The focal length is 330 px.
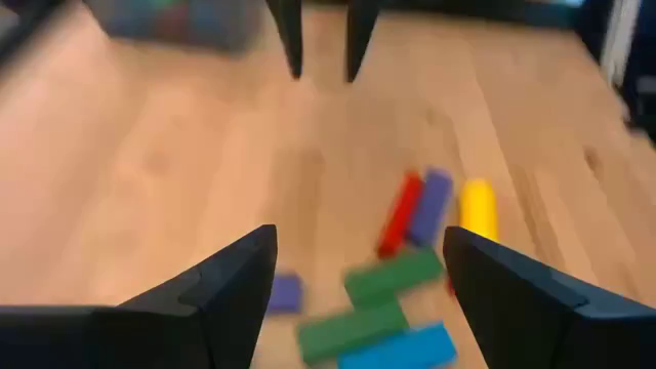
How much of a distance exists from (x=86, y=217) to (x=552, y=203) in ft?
1.347

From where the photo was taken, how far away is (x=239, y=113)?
0.348 metres

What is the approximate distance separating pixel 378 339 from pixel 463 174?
0.184 m

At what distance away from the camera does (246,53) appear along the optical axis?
40.8cm

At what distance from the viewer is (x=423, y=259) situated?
0.255 meters

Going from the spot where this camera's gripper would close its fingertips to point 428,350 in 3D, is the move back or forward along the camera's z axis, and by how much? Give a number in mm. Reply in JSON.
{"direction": "forward", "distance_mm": 106}

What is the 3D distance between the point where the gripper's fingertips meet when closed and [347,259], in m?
0.158

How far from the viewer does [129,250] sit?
0.828 feet

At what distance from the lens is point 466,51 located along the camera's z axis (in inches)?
17.90

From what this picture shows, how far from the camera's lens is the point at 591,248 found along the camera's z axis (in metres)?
0.288

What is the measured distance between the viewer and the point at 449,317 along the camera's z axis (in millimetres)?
244

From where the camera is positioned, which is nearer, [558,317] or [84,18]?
[558,317]

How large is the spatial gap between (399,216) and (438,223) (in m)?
0.034

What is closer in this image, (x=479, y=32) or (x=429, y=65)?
(x=429, y=65)

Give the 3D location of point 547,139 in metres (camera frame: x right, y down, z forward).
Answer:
(0.241, -0.053, 0.366)

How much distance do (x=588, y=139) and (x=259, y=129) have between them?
0.365m

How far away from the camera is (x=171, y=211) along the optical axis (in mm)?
275

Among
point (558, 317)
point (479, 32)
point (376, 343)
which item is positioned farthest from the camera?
point (479, 32)

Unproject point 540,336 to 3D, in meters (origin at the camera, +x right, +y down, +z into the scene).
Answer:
(0.042, 0.030, 0.065)

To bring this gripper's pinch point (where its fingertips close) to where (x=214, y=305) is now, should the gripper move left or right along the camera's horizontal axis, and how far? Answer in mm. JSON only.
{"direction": "left", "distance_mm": 32}

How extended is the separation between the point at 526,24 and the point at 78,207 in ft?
2.051

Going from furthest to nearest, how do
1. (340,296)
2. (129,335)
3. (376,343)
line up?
1. (340,296)
2. (376,343)
3. (129,335)

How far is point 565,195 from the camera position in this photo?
32.1 cm

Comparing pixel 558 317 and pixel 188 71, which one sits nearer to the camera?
pixel 558 317

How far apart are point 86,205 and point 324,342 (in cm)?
22.2

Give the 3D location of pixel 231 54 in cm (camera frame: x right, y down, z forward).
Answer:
(-12.2, -16.3, 40.5)

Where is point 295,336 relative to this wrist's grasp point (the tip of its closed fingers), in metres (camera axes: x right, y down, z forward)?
(-0.034, 0.083, 0.118)
